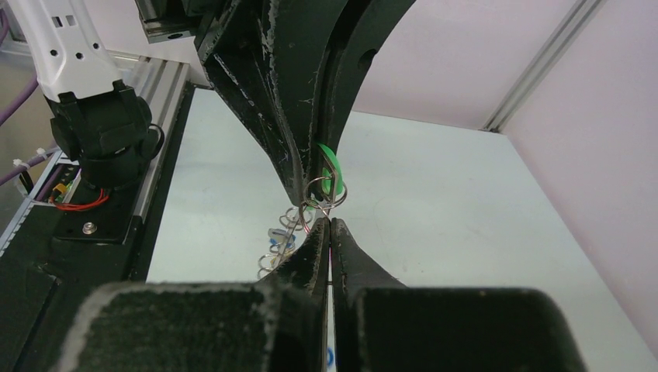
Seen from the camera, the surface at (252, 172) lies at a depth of 52.0 cm.
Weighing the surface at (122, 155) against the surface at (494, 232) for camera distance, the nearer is the surface at (122, 155).
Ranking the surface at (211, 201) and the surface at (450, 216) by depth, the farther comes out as the surface at (450, 216).
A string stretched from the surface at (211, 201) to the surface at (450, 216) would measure 38.6 cm.
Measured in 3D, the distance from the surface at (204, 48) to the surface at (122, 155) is 33.0 cm.
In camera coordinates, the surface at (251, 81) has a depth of 12.9 cm.
